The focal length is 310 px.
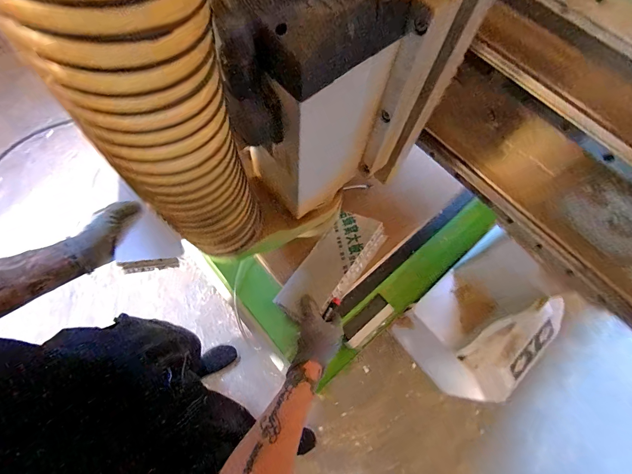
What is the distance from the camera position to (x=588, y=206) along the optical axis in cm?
47.2

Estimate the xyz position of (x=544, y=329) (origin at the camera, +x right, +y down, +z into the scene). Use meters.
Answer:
(0.612, 0.249, 0.860)

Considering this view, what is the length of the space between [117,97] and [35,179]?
2.02 meters

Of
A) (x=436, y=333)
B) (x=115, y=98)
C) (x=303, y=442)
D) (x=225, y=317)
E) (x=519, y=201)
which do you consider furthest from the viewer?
(x=225, y=317)

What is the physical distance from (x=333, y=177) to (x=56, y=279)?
1.487 feet

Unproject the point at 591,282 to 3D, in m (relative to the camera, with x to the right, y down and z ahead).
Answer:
(0.453, 0.075, 0.531)

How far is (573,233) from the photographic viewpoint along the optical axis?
52.2cm

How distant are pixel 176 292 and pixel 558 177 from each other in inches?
61.83

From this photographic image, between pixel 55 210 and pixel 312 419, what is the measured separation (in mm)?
1876

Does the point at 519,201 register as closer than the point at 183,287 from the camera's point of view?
Yes

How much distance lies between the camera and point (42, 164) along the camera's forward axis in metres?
1.77

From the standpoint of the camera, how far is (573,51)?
1.292 feet

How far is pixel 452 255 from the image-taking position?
90.8 cm

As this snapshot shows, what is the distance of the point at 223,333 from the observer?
1493mm

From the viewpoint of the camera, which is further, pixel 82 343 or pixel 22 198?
pixel 22 198

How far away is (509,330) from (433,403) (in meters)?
0.95

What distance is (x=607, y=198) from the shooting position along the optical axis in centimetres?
44.2

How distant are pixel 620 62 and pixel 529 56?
0.300 ft

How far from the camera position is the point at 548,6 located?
385 mm

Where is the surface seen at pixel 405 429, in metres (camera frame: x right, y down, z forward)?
(0.403, 0.866, 1.416)

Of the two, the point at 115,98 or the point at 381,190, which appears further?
the point at 381,190

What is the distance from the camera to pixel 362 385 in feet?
4.78

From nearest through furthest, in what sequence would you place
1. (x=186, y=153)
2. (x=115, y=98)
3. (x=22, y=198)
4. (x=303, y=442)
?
(x=115, y=98)
(x=186, y=153)
(x=303, y=442)
(x=22, y=198)
